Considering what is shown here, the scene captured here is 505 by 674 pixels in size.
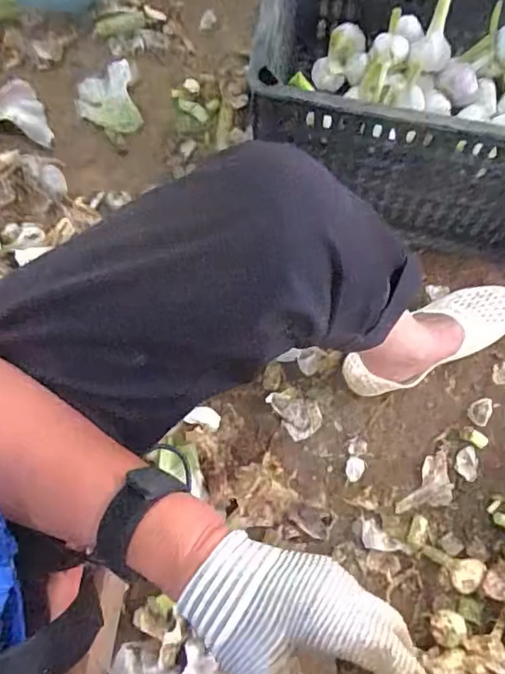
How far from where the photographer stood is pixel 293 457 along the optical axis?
0.710m

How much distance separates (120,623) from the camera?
63.4cm

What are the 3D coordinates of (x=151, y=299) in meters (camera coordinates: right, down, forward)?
(-0.058, -0.020, 0.333)

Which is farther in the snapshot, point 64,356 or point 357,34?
point 357,34

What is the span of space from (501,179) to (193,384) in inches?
17.98

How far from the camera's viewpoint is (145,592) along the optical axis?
653 millimetres

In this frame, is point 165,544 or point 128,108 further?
point 128,108

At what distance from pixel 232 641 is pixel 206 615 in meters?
0.022

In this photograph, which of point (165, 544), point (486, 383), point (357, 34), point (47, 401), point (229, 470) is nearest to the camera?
point (165, 544)

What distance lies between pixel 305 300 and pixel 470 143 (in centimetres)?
36.0

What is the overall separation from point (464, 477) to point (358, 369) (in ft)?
0.659

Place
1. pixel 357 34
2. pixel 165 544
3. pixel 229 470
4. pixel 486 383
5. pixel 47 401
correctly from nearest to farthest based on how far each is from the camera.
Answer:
pixel 165 544 < pixel 47 401 < pixel 229 470 < pixel 486 383 < pixel 357 34

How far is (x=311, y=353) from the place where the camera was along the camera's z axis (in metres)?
0.712

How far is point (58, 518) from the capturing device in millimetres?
325

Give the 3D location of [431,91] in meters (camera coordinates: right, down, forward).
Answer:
(0.242, -0.324, 0.769)

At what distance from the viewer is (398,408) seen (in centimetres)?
71.8

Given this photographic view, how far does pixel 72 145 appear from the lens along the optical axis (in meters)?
0.803

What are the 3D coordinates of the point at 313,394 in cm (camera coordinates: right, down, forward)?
(8.1, 7.9, 72.7)

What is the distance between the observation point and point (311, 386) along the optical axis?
0.726 meters

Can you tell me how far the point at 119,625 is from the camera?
0.633 metres

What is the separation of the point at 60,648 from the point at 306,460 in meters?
0.416

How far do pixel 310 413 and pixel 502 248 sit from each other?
33.9cm

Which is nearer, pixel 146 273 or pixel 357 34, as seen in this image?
pixel 146 273
